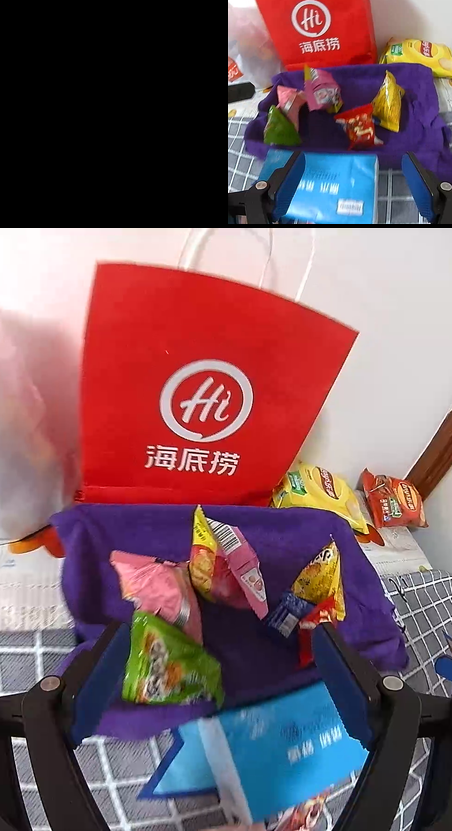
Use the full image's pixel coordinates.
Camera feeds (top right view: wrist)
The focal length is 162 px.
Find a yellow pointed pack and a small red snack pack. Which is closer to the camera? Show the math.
Yellow pointed pack: at (388, 102), depth: about 24.2 cm
Small red snack pack: at (360, 127), depth: about 21.7 cm
Compare the depths: 21.7 < 24.2
Answer: small red snack pack
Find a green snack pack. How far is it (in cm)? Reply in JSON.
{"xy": [279, 128], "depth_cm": 22.6}
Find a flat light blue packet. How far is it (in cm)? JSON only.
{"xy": [335, 187], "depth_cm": 15.6}
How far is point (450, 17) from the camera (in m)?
0.311
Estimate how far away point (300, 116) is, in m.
0.303
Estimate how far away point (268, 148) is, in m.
0.229
